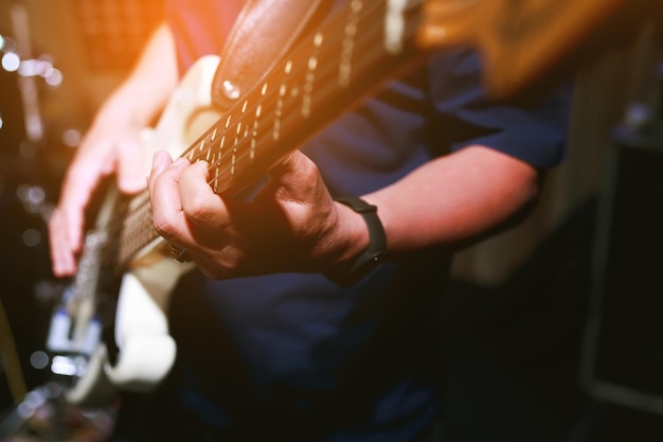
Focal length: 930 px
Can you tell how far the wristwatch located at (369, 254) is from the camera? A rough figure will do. 81cm
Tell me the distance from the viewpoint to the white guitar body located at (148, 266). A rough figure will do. 98cm
